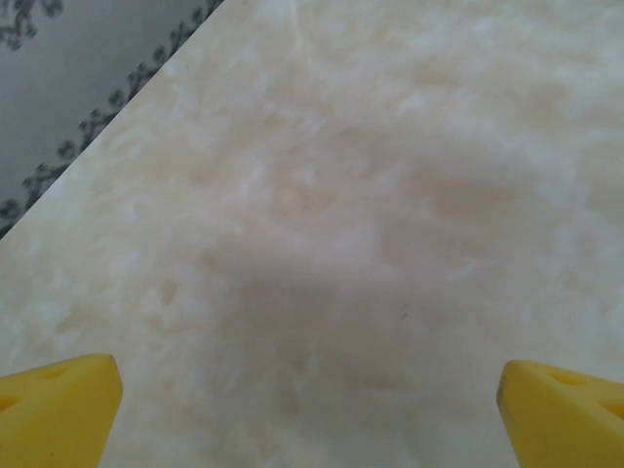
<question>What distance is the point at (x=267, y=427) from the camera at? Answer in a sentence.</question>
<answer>The camera's distance to the point at (x=267, y=427) comes out to 5.8 inches.</answer>
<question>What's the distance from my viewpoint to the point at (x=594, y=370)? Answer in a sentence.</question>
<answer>The distance from the camera to the point at (x=594, y=370) is 5.6 inches.</answer>
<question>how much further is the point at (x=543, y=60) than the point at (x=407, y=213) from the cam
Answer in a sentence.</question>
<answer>The camera's distance to the point at (x=543, y=60) is greater than its distance to the point at (x=407, y=213) by 1.5 inches.</answer>
